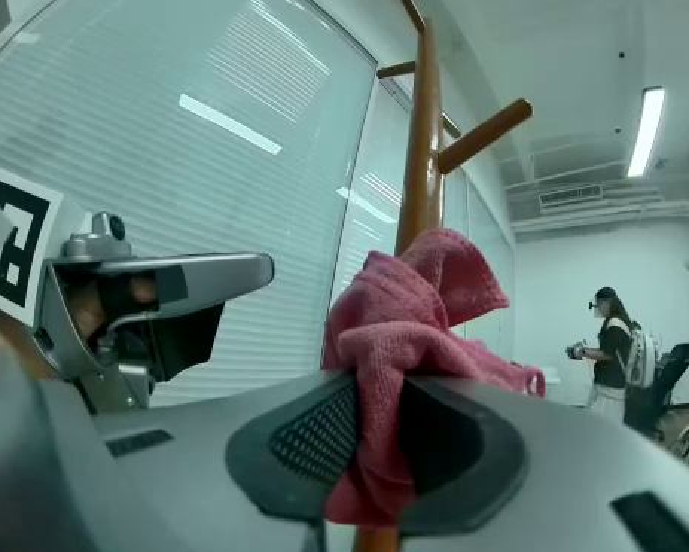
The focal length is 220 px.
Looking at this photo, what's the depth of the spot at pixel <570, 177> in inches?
I'd estimate 67.2 in.
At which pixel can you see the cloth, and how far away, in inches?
<402, 329>, 3.5 in
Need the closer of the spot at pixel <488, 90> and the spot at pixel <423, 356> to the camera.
That's the spot at pixel <423, 356>.
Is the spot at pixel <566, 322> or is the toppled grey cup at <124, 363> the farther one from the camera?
I don't see the toppled grey cup anywhere in the frame.
